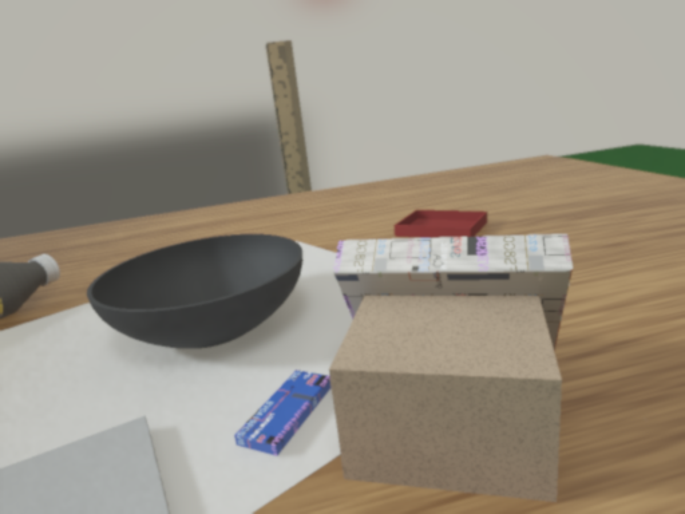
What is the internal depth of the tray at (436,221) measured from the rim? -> 0.5 inches
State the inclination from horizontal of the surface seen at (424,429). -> 90°
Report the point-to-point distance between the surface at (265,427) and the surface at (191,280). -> 8.6 inches
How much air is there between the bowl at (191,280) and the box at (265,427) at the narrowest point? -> 2.0 inches
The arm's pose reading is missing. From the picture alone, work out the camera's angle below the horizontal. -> 19°
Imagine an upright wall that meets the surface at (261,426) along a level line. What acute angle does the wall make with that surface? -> 90°
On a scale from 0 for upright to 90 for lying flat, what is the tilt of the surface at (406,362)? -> 90°
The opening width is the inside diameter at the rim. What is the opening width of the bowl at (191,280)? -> 6.1 inches
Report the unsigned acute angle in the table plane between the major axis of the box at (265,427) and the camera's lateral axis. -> 64°
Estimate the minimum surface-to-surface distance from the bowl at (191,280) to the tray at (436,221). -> 6.9 inches
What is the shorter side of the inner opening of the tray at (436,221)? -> 2.6 inches
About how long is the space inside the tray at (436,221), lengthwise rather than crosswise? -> 3.3 inches
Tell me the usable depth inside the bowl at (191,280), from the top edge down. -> 1.9 inches
